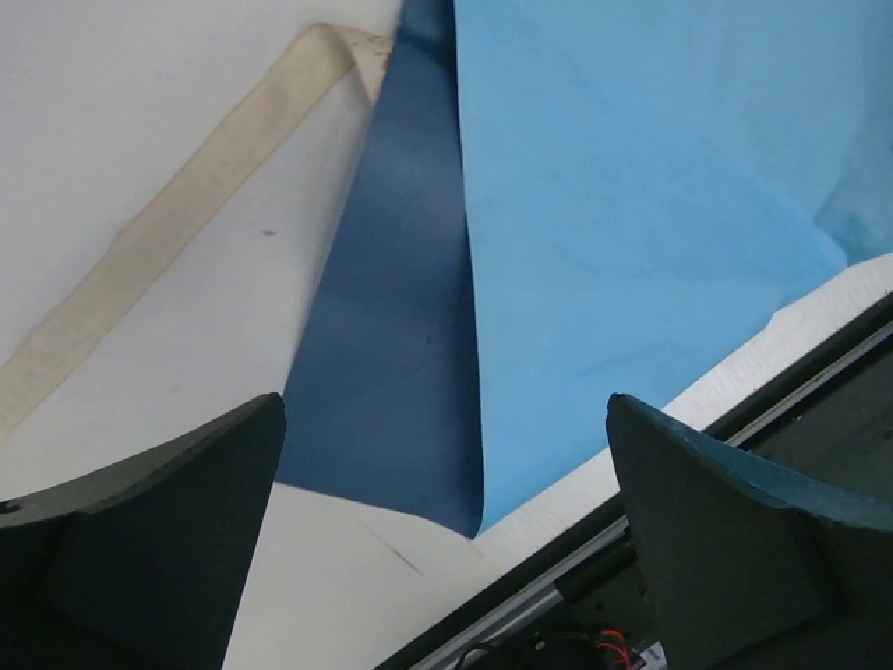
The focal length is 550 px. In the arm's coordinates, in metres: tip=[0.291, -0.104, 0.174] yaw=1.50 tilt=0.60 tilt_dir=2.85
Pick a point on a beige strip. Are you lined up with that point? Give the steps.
Beige strip: at (324, 52)
Spot straight below the gripper: (405, 291)
Gap right in the picture ≈ -0.036 m
Gap up in the picture ≈ 0.118 m
Picture right, in the arm's axes = (cos(yaw), sin(yaw)) = (cos(1.50), sin(1.50)) = (0.071, 0.997)
Picture up, in the arm's axes = (-sin(yaw), cos(yaw)) = (-0.997, 0.071)
Move = gap right × picture right + gap up × picture up = -0.036 × (0.071, 0.997) + 0.118 × (-0.997, 0.071) = (-0.120, -0.028) m
New position = tip + move = (0.291, -0.104) + (-0.120, -0.028) = (0.171, -0.132) m
Length of the move = √((-0.120)² + (-0.028)²) = 0.123 m
Lined up (within 0.02 m)? 0.123 ≥ 0.02, so no
